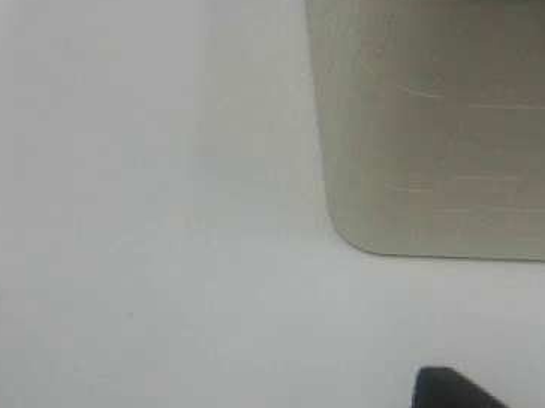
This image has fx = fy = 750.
> From where this photo was taken, how far away is the spot at (301, 308) in m?
0.427 meters.
> Depth reading at the spot at (490, 180) in m?
0.402 meters.
> From this vantage point, how far off is the spot at (509, 316) in m?
0.437 meters.
> Need depth of the spot at (523, 223) from the camera. (in m)
0.432 meters.
> Please determine how far apart the spot at (490, 180) and the spot at (509, 316) are. (in m)
0.086 meters.
